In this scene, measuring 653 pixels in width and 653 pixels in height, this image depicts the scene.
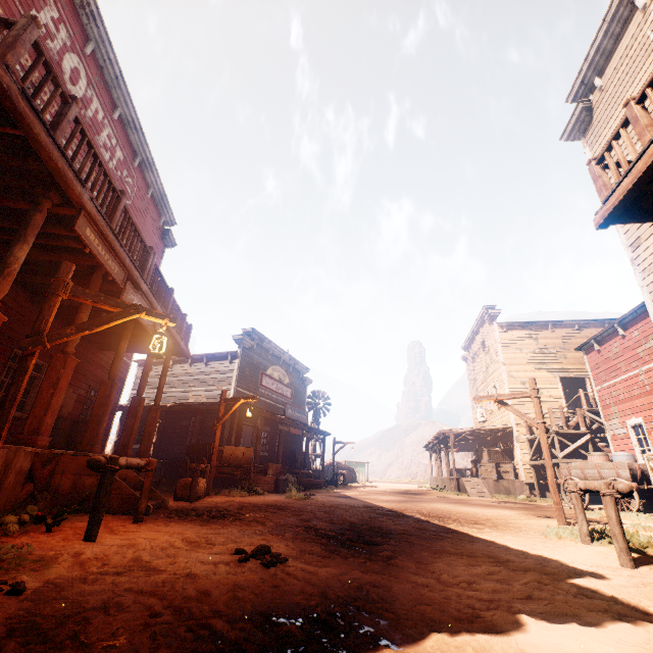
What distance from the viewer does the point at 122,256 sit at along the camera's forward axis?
670cm

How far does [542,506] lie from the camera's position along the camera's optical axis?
43.6 feet

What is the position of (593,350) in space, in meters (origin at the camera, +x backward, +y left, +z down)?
(-15.46, -12.63, 1.14)

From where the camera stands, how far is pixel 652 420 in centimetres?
1209

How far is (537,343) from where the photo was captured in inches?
879

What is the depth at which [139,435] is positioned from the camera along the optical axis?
21.5 m

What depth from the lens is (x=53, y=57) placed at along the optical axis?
855 cm

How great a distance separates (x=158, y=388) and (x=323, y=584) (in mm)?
10637

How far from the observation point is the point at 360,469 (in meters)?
40.2

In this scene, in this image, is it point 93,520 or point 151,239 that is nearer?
point 93,520

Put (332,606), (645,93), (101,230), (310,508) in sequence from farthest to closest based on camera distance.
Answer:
(310,508) > (101,230) > (645,93) > (332,606)

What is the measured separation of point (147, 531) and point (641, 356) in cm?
1671

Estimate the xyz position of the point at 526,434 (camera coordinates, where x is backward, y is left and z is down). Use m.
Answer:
(-19.92, -12.23, 6.57)

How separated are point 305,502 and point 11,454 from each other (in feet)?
24.0

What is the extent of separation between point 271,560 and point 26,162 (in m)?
6.35

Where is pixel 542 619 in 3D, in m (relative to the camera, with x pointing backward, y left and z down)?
(-2.25, -1.48, 2.02)

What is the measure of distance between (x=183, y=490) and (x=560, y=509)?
9144 millimetres

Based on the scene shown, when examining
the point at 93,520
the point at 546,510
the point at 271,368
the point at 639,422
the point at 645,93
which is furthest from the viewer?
the point at 271,368

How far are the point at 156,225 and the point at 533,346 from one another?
24.2 metres

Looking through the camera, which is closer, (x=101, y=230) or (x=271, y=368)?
(x=101, y=230)

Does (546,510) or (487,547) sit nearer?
(487,547)

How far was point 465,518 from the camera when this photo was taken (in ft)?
25.8

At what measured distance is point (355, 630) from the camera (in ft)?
6.41
